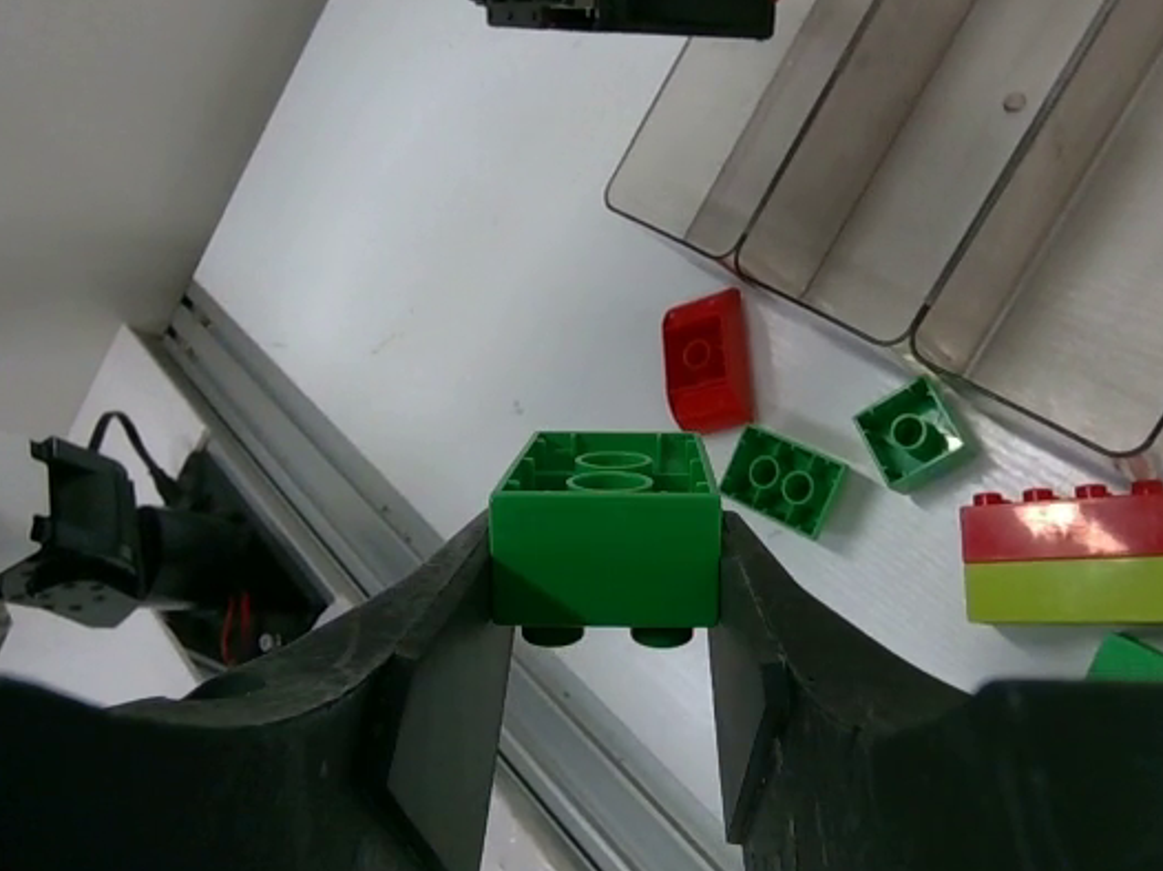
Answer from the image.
If the red-on-yellow-green brick @ (1104, 589) gets towed away from the middle of the image, which side goes last, left or right?
=> left
Would the red-on-yellow-green brick @ (1104, 589) be left of centre in a horizontally flipped copy of this image?
=> yes
Were both items moved onto the same ray from the camera without changing their distances, which would be the occluder, the red lego @ (706, 341) or the red-on-yellow-green brick @ (1104, 589)?
=> the red-on-yellow-green brick
Suppose the green lego @ (604, 518) and the red-on-yellow-green brick @ (1104, 589) were shifted, keeping their distances from the camera, so it looked straight through both. Which would be in front, the green lego @ (604, 518) or the red-on-yellow-green brick @ (1104, 589)?
=> the green lego
If this image loads line by line from the bottom up, which of the red lego @ (706, 341) or the green lego @ (604, 518) appears on screen first?
=> the green lego
